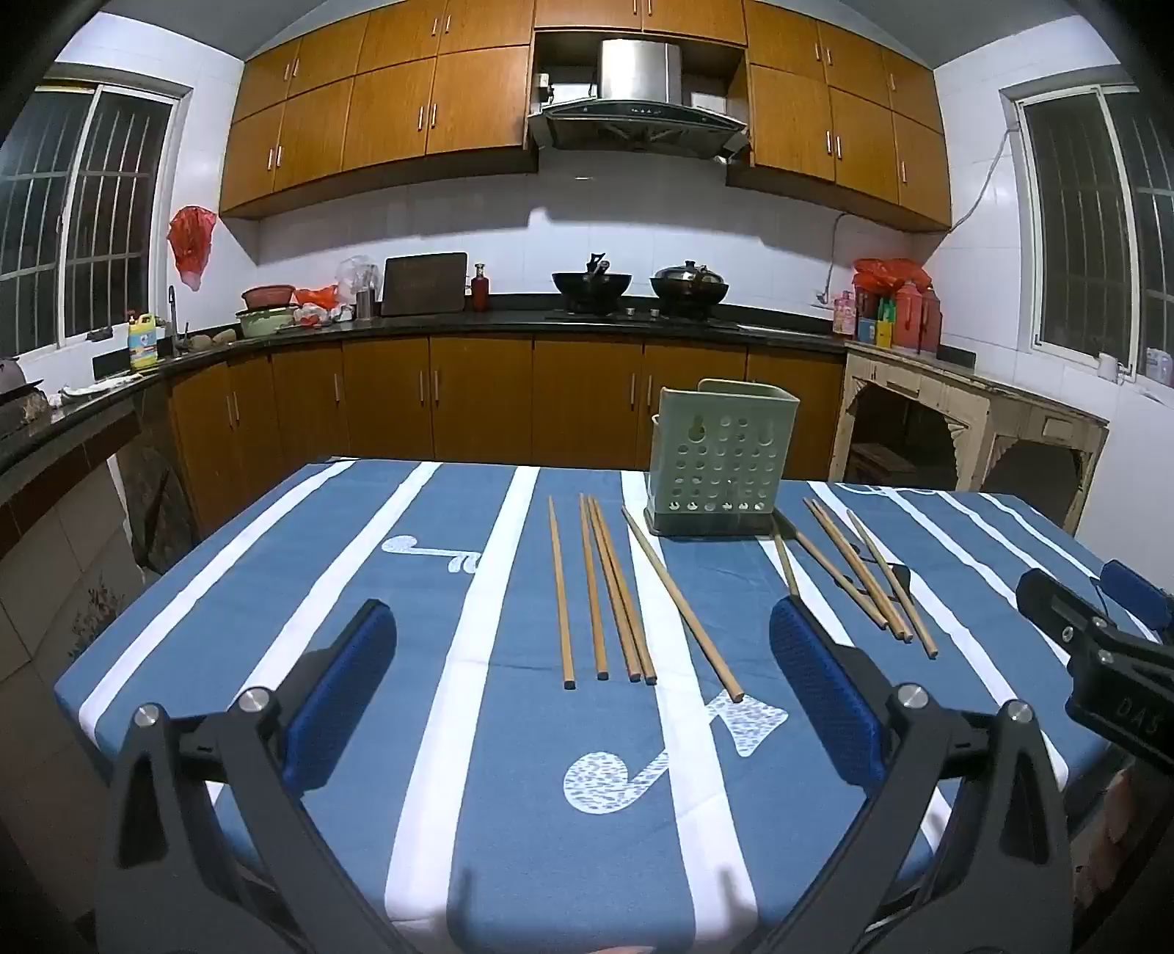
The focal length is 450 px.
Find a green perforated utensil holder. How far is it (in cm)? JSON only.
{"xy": [723, 435], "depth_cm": 39.1}
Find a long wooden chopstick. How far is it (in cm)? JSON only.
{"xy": [560, 584], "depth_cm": 34.4}
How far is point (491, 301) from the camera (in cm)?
194.0
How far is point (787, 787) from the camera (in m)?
0.18
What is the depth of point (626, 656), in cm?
27.2
